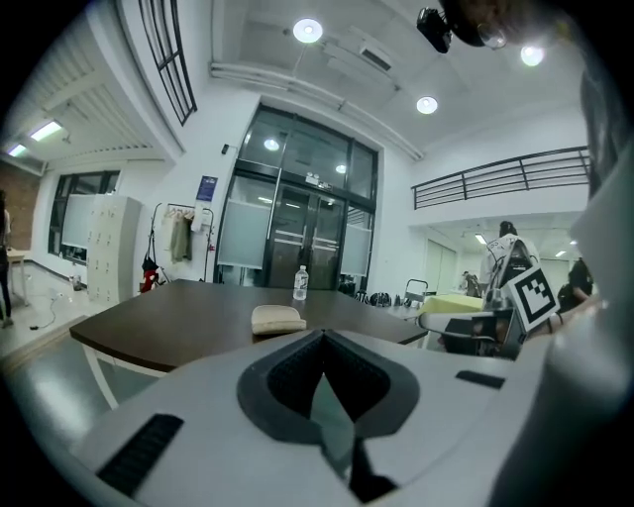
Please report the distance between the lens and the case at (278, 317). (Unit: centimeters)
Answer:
43.6
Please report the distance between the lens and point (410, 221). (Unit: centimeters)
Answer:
382.2
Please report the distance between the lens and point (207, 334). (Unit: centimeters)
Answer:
33.9
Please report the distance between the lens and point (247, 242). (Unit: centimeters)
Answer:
276.0
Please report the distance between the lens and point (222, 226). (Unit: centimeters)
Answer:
257.1
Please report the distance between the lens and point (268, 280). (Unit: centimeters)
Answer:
289.5
